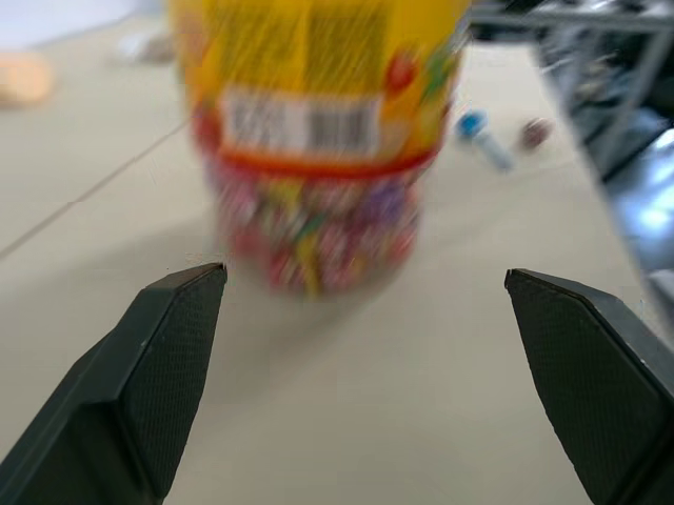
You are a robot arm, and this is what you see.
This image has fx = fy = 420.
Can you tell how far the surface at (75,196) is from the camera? 261 millimeters
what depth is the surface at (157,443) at 65 millimeters
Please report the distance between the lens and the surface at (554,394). 83 millimeters
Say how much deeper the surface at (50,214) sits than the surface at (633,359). 183 millimeters
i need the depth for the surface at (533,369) 93 millimeters
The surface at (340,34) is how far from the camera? 113 millimeters
